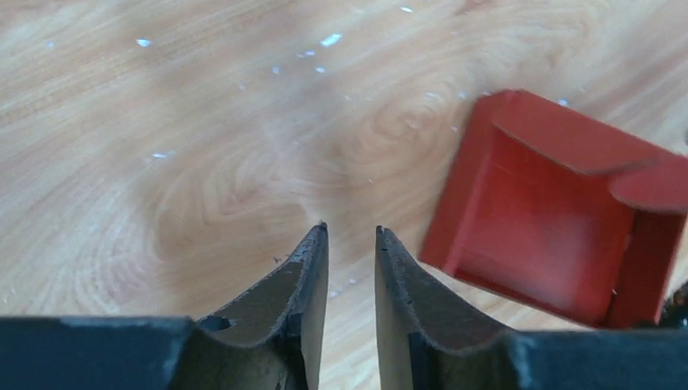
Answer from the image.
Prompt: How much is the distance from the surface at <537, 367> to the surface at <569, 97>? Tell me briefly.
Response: About 23.1 cm, straight-line.

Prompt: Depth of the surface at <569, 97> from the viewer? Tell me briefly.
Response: 23.0 cm, roughly.

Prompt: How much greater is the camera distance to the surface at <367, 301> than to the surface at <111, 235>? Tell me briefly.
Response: Around 3.5 cm, I think.

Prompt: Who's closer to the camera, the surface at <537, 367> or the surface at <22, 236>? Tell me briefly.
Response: Should be the surface at <537, 367>.

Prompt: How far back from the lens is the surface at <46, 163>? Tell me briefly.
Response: Somewhere near 15.3 cm.

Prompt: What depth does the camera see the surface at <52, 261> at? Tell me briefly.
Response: The camera is 15.5 cm from the surface at <52, 261>.

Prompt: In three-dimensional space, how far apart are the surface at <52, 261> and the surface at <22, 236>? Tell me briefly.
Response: That's roughly 1.2 cm.

